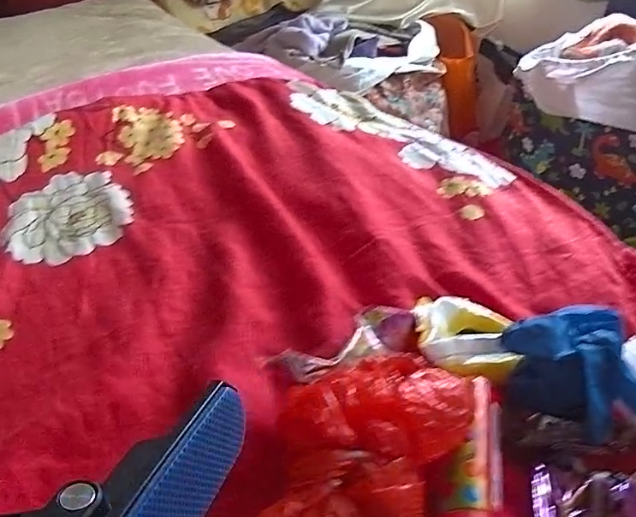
* **dinosaur-print bag (x, y):** column 607, row 162
* **the red flowered blanket at column 127, row 299 camera range:** 0.295 metres
* **purple wrapper pixel:** column 590, row 504
